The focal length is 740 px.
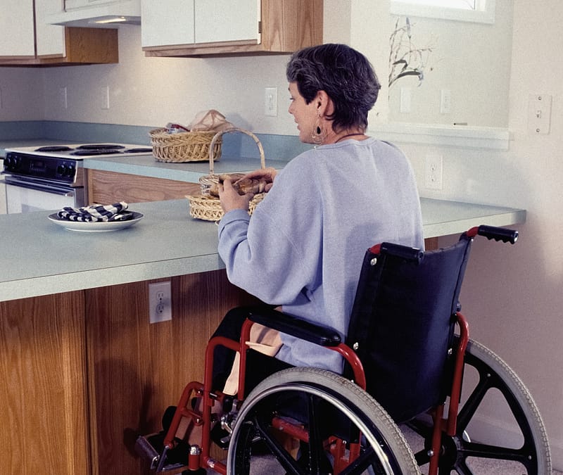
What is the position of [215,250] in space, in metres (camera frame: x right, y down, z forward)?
(-0.15, 0.03, 1.66)

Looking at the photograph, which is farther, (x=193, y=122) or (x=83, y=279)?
(x=193, y=122)

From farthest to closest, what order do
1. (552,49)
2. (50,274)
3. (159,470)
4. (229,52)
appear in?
(229,52) > (552,49) > (159,470) > (50,274)

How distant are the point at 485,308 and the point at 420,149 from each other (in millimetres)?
593

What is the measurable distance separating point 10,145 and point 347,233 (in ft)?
11.0

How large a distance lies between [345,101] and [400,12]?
2.15 m

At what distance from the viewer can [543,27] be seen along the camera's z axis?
2221 millimetres

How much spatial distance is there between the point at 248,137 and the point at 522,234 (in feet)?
5.09

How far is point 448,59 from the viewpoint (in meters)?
3.75

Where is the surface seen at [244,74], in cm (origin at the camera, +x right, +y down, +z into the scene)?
(-17, -76, 345)

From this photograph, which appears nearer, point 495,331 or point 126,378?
point 126,378

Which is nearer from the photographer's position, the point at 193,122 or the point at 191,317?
the point at 191,317

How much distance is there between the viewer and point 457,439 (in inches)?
66.1

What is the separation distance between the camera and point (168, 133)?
3287mm

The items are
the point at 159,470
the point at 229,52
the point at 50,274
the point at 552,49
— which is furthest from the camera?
the point at 229,52

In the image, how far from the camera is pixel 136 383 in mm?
1950

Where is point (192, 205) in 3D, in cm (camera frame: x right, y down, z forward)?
(-24, -9, 201)

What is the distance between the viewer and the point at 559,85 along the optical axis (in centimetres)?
219

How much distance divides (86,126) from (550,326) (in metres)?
3.15

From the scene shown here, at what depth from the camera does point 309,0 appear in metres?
2.96

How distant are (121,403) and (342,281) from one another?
814mm

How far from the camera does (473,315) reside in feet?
8.23

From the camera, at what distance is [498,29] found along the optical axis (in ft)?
12.6
